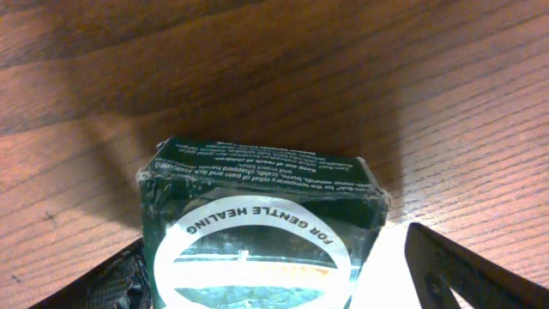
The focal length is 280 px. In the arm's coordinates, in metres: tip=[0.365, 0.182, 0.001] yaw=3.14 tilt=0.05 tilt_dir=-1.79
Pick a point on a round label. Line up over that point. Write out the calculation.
Round label: at (243, 210)
Going straight down, the gripper lands at: (271, 255)
Error right in the picture ≈ -0.007 m
Error up in the picture ≈ 0.029 m
Picture right, in the arm's axes = (cos(yaw), sin(yaw)) = (cos(3.14), sin(3.14)) = (-1.000, 0.002)
Picture up, in the arm's axes = (-sin(yaw), cos(yaw)) = (-0.002, -1.000)
Move = error right · picture right + error up · picture up = -0.007 · (-1.000, 0.002) + 0.029 · (-0.002, -1.000) = (0.007, -0.029) m
Target = tip + move = (0.365, 0.182) + (0.007, -0.029) = (0.372, 0.153) m
Distance to move = √(0.007² + (-0.029)²) = 0.030 m
Lined up already (within 0.02 m)? 0.030 ≥ 0.02, so no
